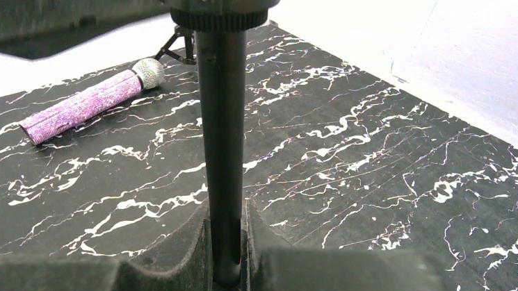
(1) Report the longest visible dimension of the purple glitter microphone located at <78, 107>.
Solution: 0.232 metres
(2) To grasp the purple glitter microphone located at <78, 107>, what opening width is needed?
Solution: 0.039 metres
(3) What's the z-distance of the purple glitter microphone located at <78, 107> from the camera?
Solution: 0.447 metres
